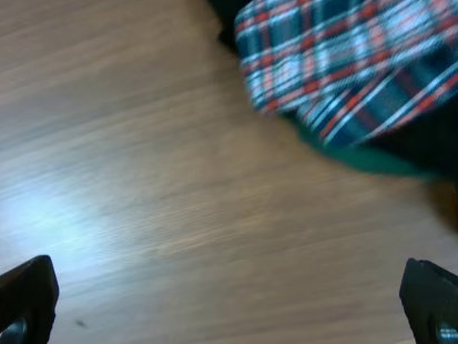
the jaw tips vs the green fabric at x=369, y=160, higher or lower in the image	lower
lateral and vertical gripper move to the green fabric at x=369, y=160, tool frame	right 112 mm / down 70 mm
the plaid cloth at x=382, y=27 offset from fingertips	right 96 mm / up 42 mm / forward 179 mm
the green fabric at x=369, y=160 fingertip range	241 mm
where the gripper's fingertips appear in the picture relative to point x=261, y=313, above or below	above
